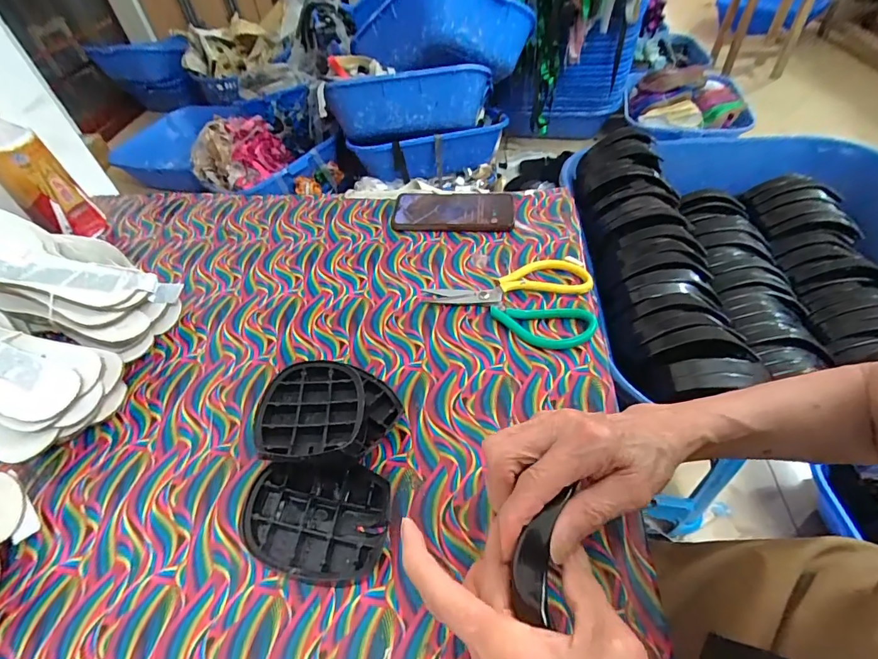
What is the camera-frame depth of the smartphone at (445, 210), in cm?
58.6
